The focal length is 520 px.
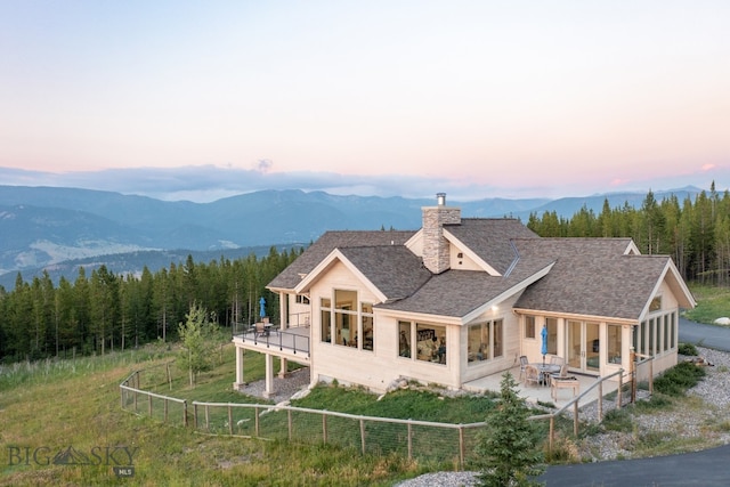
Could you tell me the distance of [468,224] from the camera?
834 inches

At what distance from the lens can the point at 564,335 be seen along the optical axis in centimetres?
1709

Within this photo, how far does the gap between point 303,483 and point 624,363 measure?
10.6 metres

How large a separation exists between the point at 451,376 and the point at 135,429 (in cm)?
1046

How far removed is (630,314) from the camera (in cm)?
1538

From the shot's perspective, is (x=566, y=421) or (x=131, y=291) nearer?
(x=566, y=421)

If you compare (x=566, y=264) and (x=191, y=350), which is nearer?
(x=566, y=264)

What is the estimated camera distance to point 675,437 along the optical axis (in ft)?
39.4

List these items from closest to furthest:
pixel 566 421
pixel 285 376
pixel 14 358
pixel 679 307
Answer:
pixel 566 421
pixel 679 307
pixel 285 376
pixel 14 358

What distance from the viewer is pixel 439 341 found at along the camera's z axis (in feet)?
54.8

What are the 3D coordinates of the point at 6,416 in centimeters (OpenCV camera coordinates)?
(-1582, 765, 2314)

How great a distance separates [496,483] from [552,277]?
40.3 ft

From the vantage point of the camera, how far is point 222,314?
57.5 m

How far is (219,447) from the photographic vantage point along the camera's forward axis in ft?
44.6

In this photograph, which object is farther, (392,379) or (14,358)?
(14,358)

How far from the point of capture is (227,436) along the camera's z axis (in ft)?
47.2

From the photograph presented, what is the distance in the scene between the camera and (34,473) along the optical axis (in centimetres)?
1270

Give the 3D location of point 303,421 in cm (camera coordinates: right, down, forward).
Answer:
(-179, 521, 1535)

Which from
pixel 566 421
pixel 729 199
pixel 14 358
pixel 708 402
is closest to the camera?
pixel 566 421

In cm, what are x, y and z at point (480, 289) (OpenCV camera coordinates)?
(389, 153, 1764)

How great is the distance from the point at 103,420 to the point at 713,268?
65377 mm

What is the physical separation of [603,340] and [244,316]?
45776mm

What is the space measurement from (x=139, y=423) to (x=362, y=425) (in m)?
10.2
